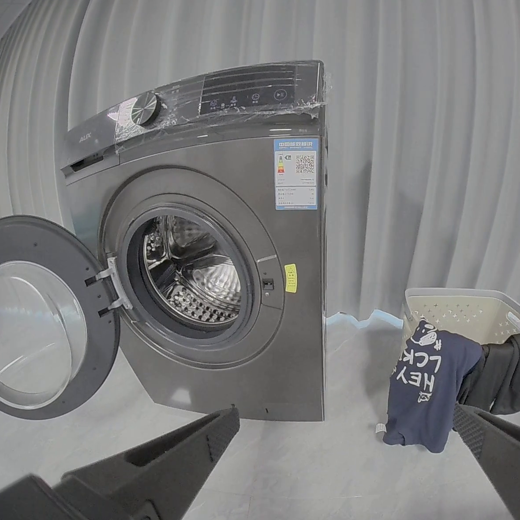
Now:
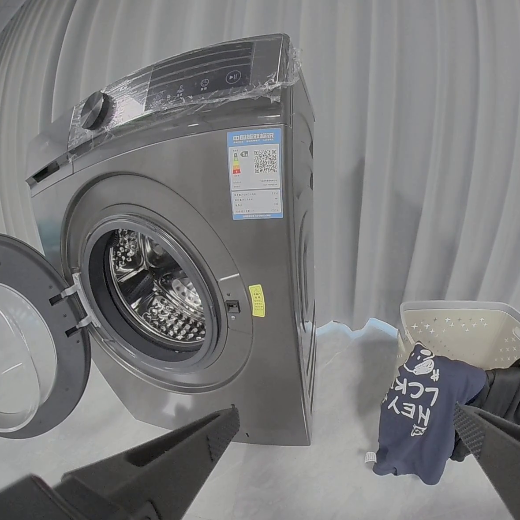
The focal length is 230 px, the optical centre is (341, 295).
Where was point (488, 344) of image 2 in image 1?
[484, 328]
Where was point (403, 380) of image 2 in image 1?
[410, 351]
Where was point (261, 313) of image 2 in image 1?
[293, 289]
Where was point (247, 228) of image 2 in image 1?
[287, 217]
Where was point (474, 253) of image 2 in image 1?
[471, 249]
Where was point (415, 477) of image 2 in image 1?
[421, 447]
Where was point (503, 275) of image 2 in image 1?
[499, 270]
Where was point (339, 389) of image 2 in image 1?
[348, 372]
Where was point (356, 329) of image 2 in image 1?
[362, 320]
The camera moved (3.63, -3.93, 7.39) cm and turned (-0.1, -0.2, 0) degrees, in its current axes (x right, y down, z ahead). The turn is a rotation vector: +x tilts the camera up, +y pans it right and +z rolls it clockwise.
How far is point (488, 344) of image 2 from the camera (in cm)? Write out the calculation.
Match in image 1: (484, 328)
Lens distortion: too large to triangulate
Depth ~ 66.9 cm
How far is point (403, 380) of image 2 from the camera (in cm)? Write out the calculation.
Match in image 1: (410, 351)
Lens distortion: too large to triangulate
Depth ~ 41.8 cm
